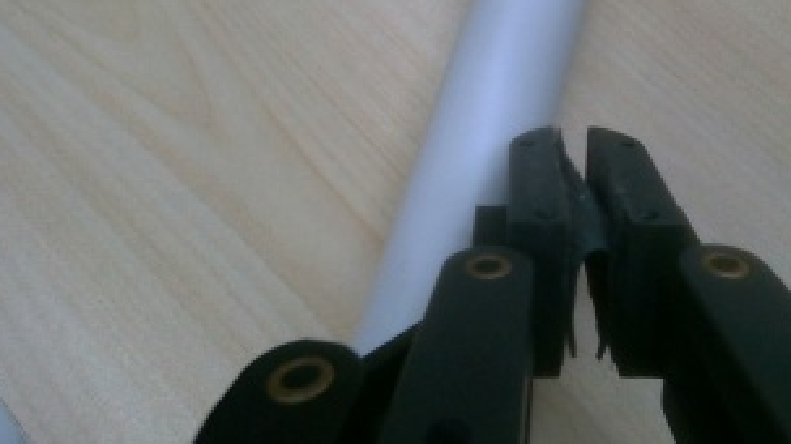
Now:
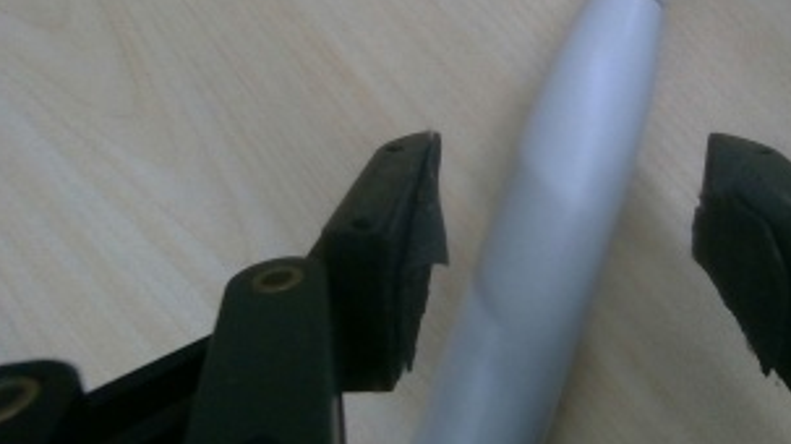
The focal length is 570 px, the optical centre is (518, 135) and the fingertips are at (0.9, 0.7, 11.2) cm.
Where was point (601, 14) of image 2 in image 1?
out of view
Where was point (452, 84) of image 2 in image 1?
out of view
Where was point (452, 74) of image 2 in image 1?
out of view
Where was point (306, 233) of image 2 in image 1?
[273, 94]
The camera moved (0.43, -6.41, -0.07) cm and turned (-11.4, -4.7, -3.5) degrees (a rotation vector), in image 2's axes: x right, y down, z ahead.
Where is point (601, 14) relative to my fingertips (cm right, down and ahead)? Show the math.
Match in image 1: out of view, so can't triangulate
Estimated depth ≈ 12.5 cm
Right of the camera = (x − centre x) × depth / focal length = (601 − 518) × 12.5 / 570 = 1.8 cm
Down from the camera = (y − centre y) × depth / focal length = (14 − 135) × 12.5 / 570 = -2.7 cm
Offset = (right, down, depth) − fingertips = (1.8, -2.7, 12.5) − (0.9, 0.7, 11.2) = (0.9, -3.4, 1.3) cm
Would closing now pinch that exact spot? no
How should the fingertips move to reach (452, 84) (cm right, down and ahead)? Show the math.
Match in image 1: out of view, so can't triangulate
Estimated depth ≈ 14.0 cm
Right of the camera = (x − centre x) × depth / focal length = (452 − 518) × 14.0 / 570 = -1.6 cm
Down from the camera = (y − centre y) × depth / focal length = (84 − 135) × 14.0 / 570 = -1.3 cm
Offset = (right, down, depth) − fingertips = (-1.6, -1.3, 14.0) − (0.9, 0.7, 11.2) = (-2.5, -2.0, 2.8) cm
Would closing now pinch that exact spot? no
